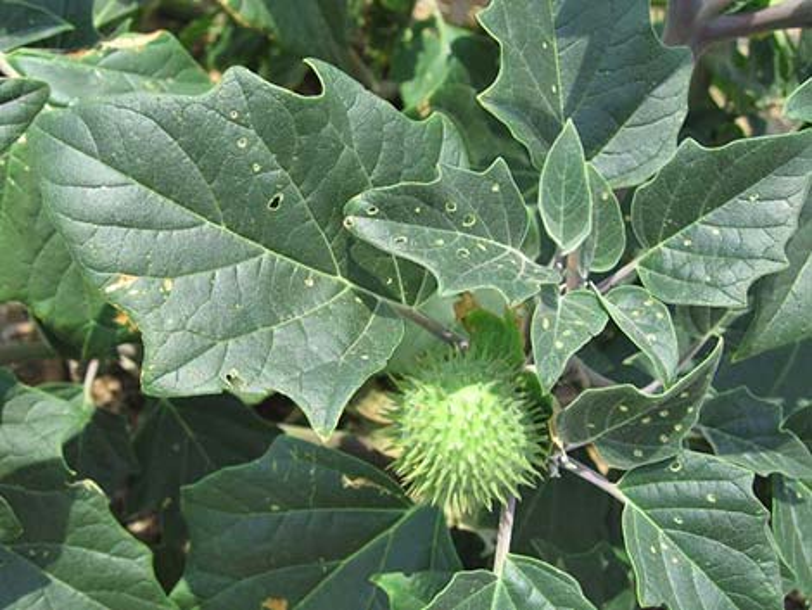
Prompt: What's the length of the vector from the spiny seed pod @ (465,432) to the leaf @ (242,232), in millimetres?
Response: ~75 millimetres.

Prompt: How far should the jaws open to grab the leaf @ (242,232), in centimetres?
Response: ~8.9 centimetres.

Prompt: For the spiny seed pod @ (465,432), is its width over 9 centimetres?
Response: No.

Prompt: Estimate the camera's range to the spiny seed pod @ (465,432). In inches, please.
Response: ~15.9 inches.

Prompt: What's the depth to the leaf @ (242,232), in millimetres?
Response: ~420 millimetres.

